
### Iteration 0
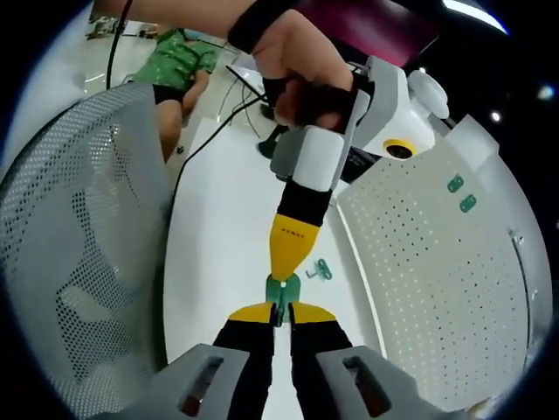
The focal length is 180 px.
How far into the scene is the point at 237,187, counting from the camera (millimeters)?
Roughly 337 mm

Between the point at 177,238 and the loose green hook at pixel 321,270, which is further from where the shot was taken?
The loose green hook at pixel 321,270

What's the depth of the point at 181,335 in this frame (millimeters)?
Roughly 151 mm


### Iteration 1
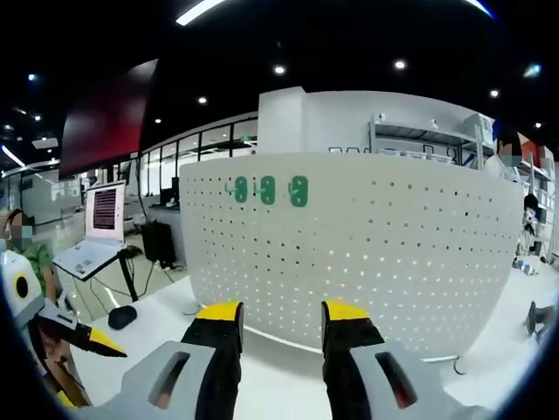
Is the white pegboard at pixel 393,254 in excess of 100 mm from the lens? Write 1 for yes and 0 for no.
1


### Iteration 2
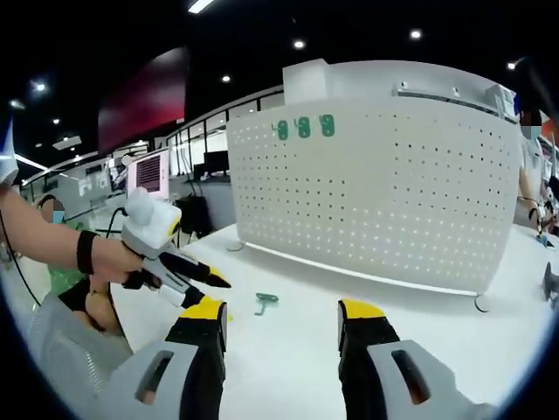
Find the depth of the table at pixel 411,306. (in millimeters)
Roughly 257 mm

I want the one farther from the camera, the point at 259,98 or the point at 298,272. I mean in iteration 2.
The point at 259,98


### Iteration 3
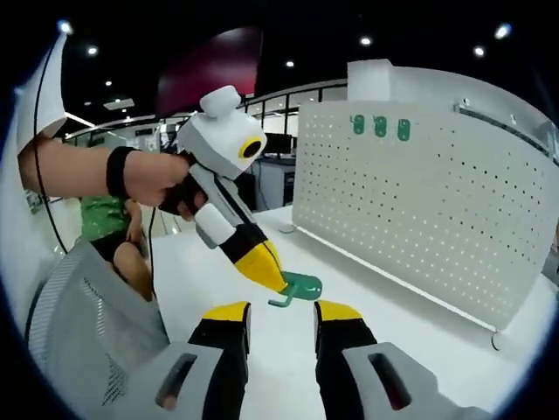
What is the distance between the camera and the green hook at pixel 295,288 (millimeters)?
Roughly 152 mm

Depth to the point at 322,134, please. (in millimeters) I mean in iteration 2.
Roughly 328 mm


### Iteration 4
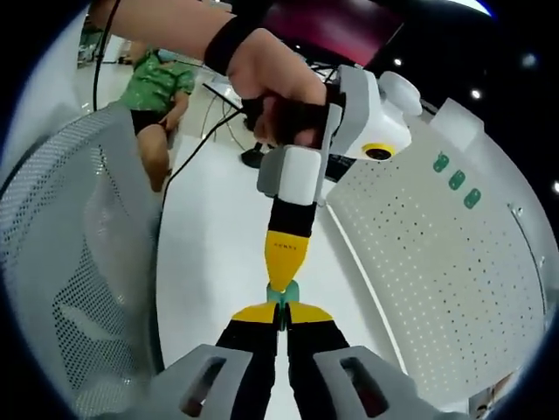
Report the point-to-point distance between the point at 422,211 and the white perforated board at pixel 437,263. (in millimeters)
Roughly 111 mm


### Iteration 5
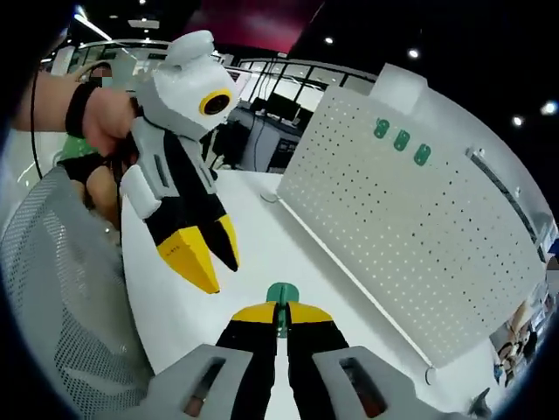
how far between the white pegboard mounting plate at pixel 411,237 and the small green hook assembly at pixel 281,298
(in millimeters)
Roughly 308 mm

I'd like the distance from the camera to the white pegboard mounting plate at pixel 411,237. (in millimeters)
Roughly 299 mm

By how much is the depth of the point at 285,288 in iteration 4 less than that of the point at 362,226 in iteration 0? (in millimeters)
329 mm

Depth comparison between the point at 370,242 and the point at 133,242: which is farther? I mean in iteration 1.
The point at 133,242

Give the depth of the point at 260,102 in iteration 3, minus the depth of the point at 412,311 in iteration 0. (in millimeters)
4448 mm

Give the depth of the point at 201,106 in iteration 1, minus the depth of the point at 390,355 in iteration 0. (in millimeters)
3021 mm

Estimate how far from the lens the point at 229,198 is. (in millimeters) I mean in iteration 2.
Roughly 2224 mm

